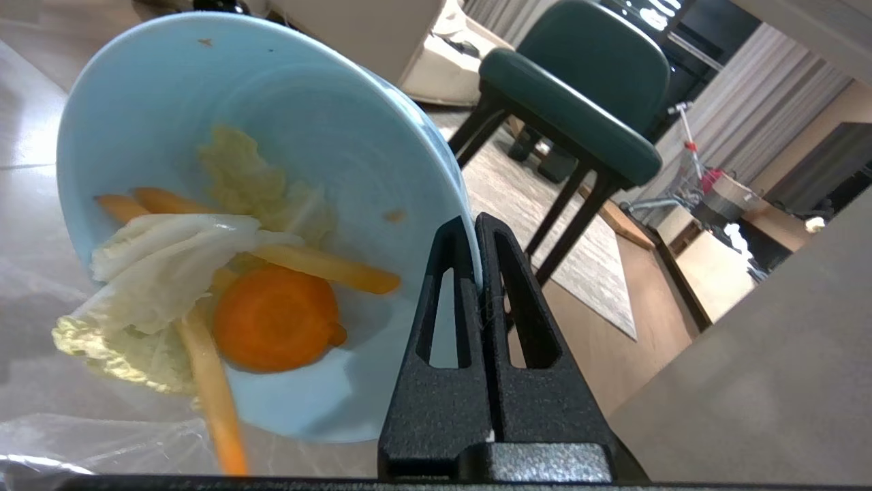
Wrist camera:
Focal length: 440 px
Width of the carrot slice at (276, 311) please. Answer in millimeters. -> 40 mm.
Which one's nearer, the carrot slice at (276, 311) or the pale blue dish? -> The pale blue dish.
